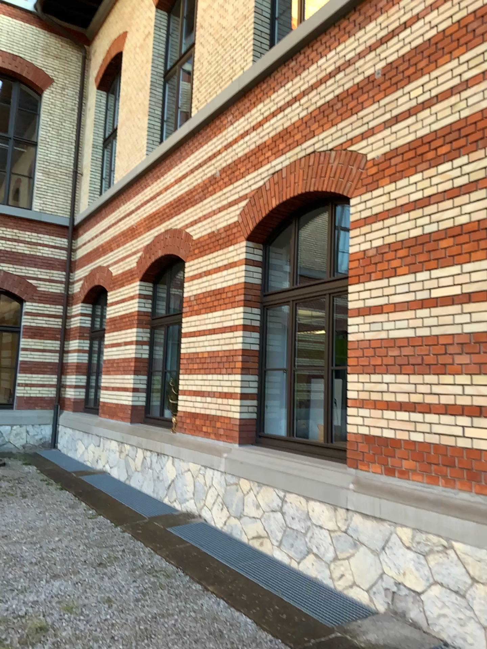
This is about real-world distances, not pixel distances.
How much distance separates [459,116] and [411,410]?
2180 mm

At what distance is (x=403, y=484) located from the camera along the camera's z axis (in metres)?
3.99

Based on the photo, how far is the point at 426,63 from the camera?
4.21 metres

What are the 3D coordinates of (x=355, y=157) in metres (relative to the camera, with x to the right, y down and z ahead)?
(1.00, -1.42, 4.77)

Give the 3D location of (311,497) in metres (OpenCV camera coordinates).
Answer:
(0.60, 1.54, 4.61)

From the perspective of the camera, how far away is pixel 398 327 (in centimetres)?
420

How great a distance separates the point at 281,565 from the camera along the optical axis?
466 cm

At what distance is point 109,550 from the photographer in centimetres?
498

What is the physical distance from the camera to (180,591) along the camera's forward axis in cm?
418

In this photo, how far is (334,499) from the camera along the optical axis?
443 cm

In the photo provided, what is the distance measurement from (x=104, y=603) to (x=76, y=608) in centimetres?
20

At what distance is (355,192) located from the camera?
4746 mm

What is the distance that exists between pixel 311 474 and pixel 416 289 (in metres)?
1.88

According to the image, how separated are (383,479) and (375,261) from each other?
5.73 feet

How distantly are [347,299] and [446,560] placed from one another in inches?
84.6

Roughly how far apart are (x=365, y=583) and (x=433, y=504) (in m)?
0.88

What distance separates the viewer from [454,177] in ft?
12.8

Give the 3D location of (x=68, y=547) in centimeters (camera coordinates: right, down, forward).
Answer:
(-161, 213, 498)
